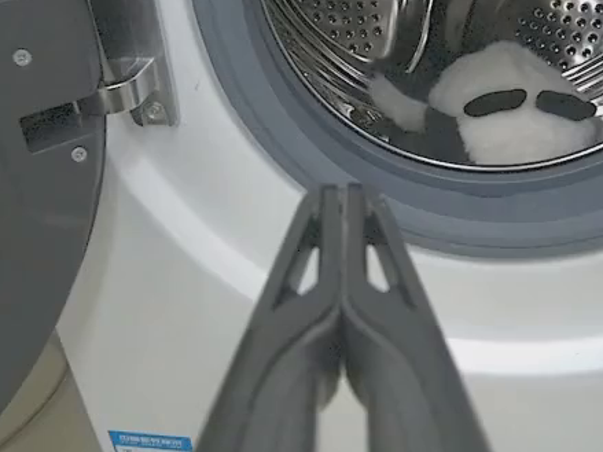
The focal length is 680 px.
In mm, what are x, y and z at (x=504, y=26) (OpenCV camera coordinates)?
(220, -219, 708)

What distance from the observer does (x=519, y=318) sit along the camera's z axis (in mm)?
438

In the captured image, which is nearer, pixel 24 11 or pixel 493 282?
pixel 24 11

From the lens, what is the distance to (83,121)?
351mm

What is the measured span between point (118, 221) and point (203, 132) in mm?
80

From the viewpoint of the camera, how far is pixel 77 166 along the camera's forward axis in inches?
13.79

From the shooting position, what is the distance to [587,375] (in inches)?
16.85

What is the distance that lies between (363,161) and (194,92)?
0.397ft

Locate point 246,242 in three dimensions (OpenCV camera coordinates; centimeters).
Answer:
(-3.7, 1.1, 44.5)

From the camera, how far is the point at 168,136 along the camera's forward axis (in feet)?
1.344

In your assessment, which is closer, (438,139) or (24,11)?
(24,11)

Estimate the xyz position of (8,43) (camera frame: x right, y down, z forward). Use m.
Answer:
(-0.133, -0.083, 0.306)

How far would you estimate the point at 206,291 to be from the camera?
44.8 cm

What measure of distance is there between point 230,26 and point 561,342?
29.1 centimetres

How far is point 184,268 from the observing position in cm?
44.0

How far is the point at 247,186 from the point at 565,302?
0.708ft

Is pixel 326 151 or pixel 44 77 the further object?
pixel 326 151

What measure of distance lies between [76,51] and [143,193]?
0.369 ft

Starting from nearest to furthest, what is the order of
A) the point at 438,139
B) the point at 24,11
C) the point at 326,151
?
the point at 24,11, the point at 326,151, the point at 438,139

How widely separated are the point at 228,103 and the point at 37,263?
0.133 meters

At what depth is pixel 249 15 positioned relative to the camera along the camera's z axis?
364 mm

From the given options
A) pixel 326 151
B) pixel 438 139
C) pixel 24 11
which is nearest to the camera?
pixel 24 11

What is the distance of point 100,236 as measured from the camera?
438 millimetres
